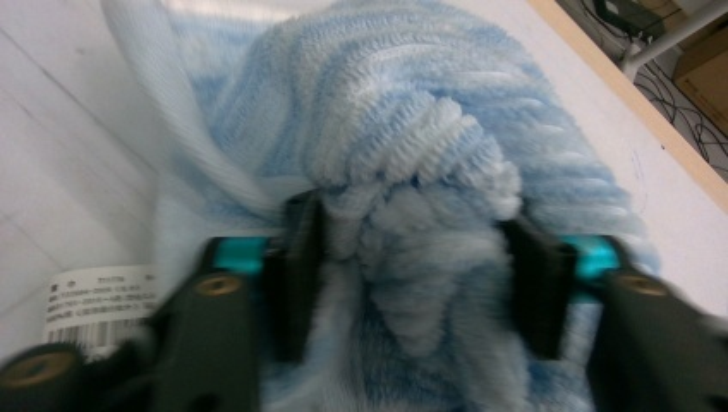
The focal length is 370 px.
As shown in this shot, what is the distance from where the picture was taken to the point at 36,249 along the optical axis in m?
0.09

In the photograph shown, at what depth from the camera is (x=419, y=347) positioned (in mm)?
86

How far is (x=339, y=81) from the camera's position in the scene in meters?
0.08

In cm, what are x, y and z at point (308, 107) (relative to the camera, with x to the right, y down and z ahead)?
(-1.3, -2.3, 8.8)

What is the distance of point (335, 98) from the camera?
0.08 m

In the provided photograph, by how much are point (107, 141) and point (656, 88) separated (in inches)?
80.63

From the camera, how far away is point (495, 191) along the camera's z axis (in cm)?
7.9

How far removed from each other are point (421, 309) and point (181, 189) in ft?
0.21

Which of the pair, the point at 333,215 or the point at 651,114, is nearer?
the point at 333,215

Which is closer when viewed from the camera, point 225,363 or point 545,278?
point 225,363

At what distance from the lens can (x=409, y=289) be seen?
0.08 meters

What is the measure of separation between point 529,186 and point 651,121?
0.731 ft

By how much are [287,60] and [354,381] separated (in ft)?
0.26

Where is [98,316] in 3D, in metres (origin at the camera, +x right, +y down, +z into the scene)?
(-0.067, 0.028, 0.094)

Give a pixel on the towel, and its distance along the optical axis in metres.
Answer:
[404,155], 0.078 metres

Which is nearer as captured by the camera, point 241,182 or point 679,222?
point 241,182

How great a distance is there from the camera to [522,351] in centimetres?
8.1

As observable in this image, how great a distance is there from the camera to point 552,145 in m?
0.08
